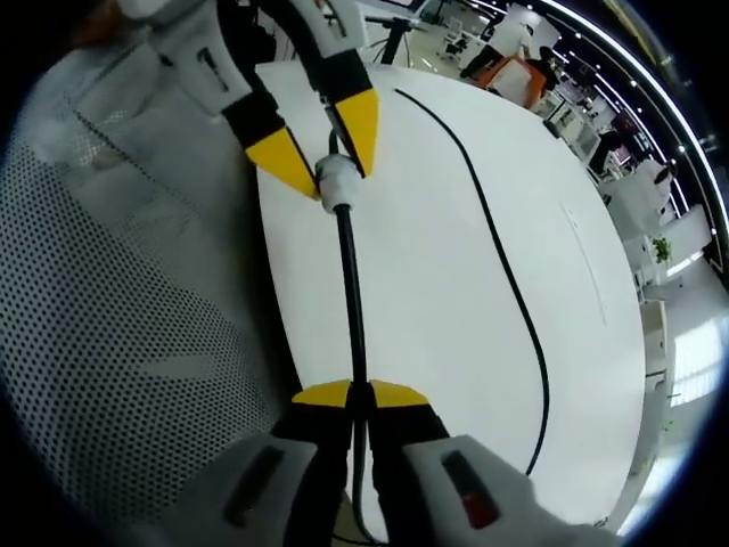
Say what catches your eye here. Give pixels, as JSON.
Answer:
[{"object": "cable", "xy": [349, 298]}]

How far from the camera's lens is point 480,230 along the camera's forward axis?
272mm

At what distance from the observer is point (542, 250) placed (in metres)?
0.30

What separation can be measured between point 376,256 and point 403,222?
0.173ft

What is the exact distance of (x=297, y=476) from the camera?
0.04 metres

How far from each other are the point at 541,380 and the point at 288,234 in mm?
344

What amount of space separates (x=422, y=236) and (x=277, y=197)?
0.15m

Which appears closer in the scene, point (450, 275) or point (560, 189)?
point (450, 275)

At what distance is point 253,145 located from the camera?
3.14 inches

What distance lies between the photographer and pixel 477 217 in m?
0.28

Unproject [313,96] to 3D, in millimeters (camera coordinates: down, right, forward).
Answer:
(-283, -80, 295)

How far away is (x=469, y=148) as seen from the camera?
33.8cm

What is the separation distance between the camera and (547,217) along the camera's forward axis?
0.34m

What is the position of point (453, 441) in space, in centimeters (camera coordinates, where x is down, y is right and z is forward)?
(4.7, 2.5, 5.3)

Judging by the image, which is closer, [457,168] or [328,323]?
[328,323]

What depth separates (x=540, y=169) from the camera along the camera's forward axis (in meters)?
0.41

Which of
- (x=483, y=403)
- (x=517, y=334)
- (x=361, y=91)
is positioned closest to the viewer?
(x=361, y=91)

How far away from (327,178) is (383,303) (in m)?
0.13
